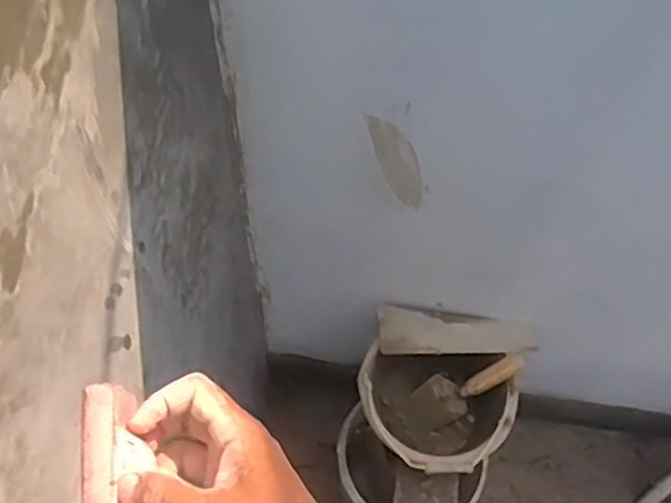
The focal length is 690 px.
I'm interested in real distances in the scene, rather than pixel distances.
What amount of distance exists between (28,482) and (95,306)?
132 mm

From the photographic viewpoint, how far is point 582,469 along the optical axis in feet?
5.67

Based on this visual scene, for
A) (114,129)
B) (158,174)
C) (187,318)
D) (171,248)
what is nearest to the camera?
(114,129)

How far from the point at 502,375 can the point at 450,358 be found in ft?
0.32

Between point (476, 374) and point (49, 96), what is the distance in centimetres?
104.2

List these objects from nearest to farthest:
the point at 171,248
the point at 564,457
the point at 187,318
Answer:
the point at 171,248 → the point at 187,318 → the point at 564,457

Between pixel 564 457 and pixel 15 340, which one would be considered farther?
pixel 564 457

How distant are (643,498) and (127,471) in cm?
168.6

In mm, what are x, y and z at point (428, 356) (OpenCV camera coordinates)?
(166, 188, 1236)

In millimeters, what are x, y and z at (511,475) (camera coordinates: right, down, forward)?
(435, 554, 1701)

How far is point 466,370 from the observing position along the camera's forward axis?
4.219ft

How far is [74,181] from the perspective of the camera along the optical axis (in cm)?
44.4

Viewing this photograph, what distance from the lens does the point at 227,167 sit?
896 millimetres

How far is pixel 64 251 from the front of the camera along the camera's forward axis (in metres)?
0.44

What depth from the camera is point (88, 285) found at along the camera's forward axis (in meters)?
0.49

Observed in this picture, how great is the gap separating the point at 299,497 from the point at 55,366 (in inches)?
7.61

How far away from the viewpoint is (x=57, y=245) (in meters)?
0.43

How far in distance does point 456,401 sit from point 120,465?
40.33 inches

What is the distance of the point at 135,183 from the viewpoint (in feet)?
1.84

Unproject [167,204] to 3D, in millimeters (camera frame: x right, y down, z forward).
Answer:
(-160, -45, 658)

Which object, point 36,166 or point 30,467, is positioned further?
point 30,467

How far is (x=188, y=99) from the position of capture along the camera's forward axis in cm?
68.7
